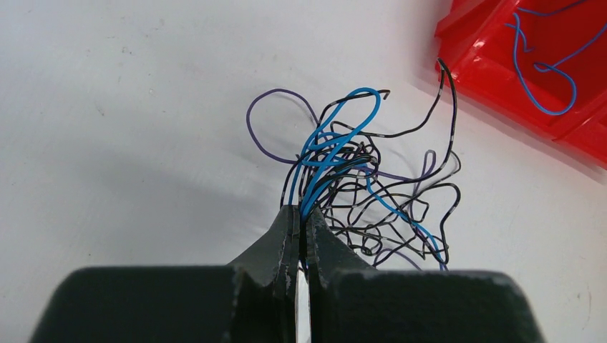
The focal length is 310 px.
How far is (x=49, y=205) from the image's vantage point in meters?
0.172

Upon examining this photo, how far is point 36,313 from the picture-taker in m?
0.167

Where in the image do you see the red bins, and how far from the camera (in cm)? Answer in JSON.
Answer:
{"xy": [476, 71], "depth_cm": 21.9}

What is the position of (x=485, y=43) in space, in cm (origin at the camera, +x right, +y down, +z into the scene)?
(12.4, -9.0, 20.6)

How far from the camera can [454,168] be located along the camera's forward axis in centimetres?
25.7

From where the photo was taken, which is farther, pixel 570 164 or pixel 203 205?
pixel 570 164

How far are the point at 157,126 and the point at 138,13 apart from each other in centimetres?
7.4

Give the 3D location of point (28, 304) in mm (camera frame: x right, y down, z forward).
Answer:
(-150, 71, 167)

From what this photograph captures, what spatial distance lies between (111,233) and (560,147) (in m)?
0.390

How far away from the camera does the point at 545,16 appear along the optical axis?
10.98 inches

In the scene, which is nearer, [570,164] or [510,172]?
[510,172]

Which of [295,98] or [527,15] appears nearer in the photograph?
[295,98]

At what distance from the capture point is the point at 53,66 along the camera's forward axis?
17.8 cm

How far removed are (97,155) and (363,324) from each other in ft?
0.657

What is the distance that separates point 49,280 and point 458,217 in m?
0.284

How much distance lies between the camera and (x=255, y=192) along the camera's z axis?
8.10 inches

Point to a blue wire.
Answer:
[537,66]

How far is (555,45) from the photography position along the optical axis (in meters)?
0.261

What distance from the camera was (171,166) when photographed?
192mm
